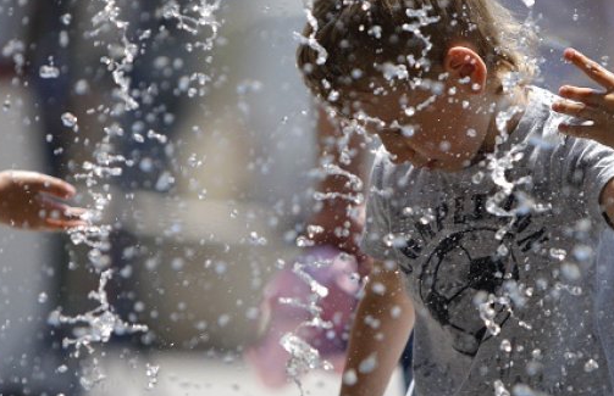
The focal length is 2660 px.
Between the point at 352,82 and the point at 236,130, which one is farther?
the point at 236,130

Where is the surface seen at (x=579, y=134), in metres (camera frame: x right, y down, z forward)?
(0.32, -0.07, 3.12)

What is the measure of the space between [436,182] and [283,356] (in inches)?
84.7

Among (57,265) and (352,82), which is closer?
(352,82)

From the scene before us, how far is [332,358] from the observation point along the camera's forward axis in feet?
15.3

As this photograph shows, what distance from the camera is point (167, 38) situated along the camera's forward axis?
26.2 feet

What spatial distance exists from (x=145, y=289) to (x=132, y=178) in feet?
1.15

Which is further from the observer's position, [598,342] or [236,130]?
[236,130]

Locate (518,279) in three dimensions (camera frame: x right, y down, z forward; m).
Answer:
(0.27, 0.10, 3.37)

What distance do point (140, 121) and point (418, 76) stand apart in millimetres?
4850

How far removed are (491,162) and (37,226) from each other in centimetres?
137

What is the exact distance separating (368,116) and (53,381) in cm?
313

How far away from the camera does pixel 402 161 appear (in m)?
3.43

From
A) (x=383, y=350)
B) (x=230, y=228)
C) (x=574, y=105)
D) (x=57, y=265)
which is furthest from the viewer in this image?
(x=230, y=228)

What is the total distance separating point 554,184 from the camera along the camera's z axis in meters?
3.35

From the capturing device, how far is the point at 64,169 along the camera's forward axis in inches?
273

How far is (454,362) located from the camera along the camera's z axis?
3.47 meters

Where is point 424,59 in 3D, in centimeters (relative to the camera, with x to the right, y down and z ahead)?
(15, -18, 339)

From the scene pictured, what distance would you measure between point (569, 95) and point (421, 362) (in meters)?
0.57

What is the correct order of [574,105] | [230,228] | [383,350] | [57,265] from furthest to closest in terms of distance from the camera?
[230,228] → [57,265] → [383,350] → [574,105]

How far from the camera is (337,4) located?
348cm

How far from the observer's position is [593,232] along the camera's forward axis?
331cm

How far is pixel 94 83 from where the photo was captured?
7.34 meters
